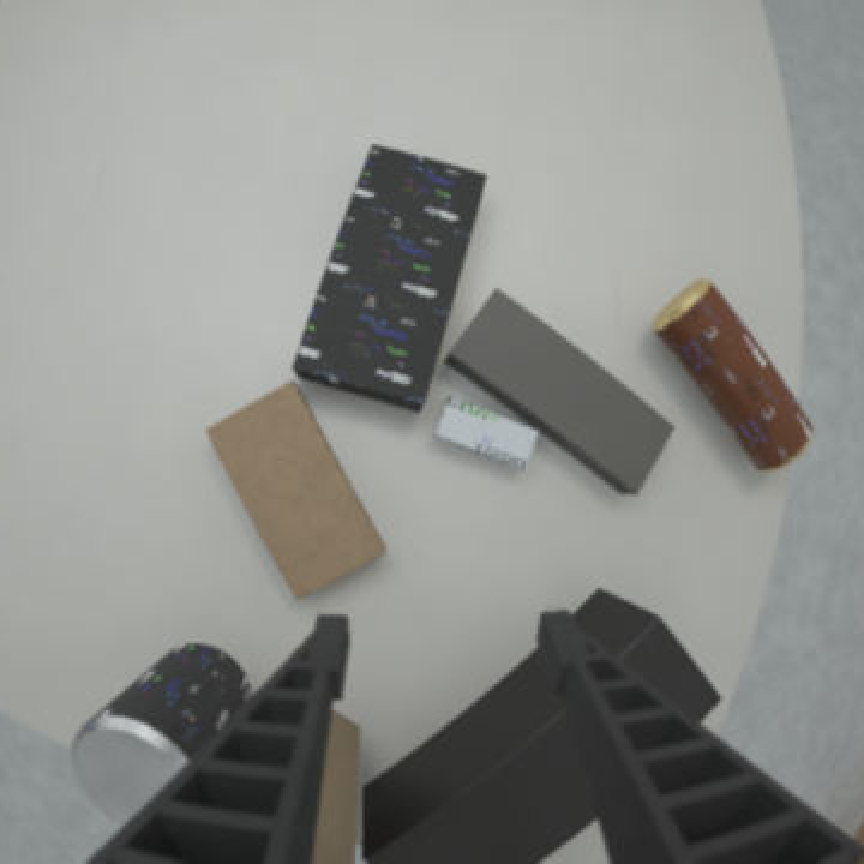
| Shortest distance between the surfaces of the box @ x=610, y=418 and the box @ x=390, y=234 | 0.6 cm |
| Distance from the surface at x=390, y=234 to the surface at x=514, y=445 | 14.3 cm |
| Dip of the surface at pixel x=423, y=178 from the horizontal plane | 0 deg |
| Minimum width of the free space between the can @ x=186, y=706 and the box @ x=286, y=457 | 6.3 cm |
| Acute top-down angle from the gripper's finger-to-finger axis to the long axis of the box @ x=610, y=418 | 36 deg |
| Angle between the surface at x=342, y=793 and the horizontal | 90 deg |
